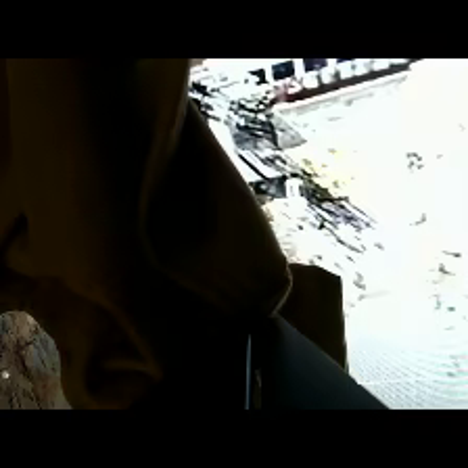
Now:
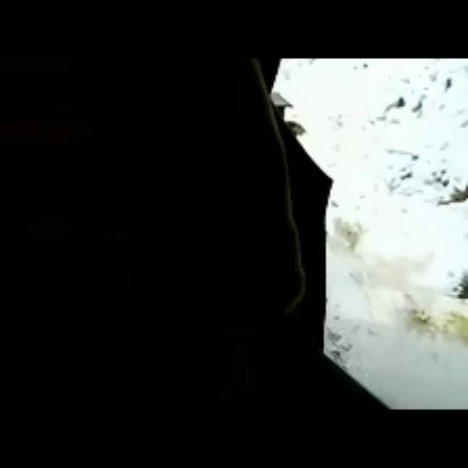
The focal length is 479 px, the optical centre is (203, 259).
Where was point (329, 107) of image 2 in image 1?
out of view
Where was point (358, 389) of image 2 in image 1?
on the gripper
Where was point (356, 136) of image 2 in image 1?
out of view
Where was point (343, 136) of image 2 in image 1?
out of view
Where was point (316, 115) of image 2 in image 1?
out of view
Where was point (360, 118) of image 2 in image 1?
out of view
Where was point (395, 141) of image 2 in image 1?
out of view
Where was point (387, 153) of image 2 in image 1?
out of view
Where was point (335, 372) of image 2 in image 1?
on the gripper
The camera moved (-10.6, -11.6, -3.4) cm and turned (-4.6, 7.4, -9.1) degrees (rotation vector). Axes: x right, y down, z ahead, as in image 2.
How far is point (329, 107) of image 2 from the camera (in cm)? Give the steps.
Match in image 1: out of view, so can't triangulate
Depth by eye: about 26.4 cm
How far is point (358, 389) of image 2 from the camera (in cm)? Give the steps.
Match in image 1: it moves with the camera, so can't triangulate
Depth by eye: about 10.5 cm
